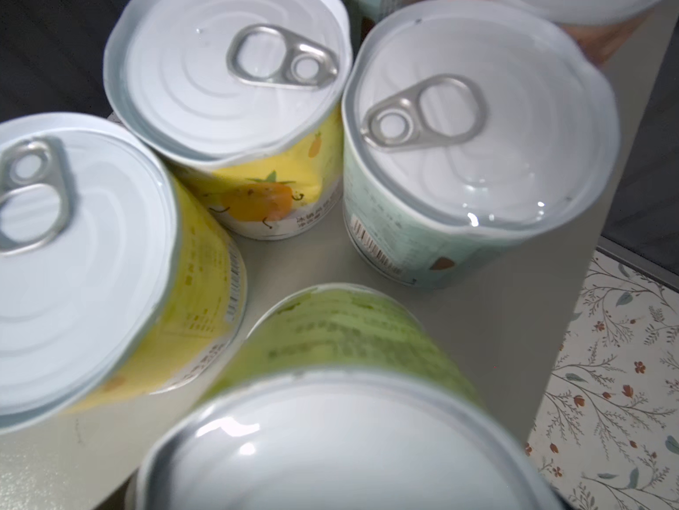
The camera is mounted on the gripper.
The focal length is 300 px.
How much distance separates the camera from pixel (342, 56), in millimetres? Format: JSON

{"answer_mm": 90}

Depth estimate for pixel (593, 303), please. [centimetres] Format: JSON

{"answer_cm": 47.7}

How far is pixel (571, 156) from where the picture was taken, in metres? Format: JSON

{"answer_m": 0.079}

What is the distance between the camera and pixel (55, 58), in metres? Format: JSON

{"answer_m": 0.512}

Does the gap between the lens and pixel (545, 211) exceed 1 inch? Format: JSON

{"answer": true}

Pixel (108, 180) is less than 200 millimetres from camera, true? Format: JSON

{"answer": true}

